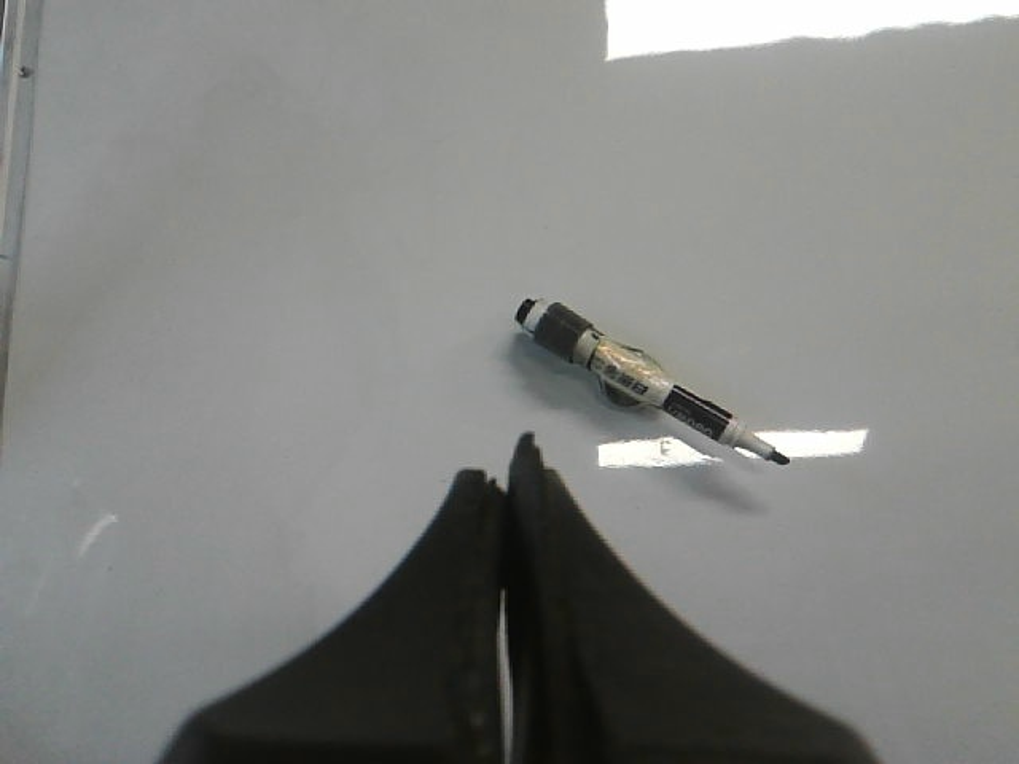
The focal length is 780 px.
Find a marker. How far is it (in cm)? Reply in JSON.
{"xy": [631, 378], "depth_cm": 35.6}
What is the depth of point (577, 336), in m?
0.361
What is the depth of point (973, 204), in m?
0.392
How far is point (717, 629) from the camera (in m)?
0.353
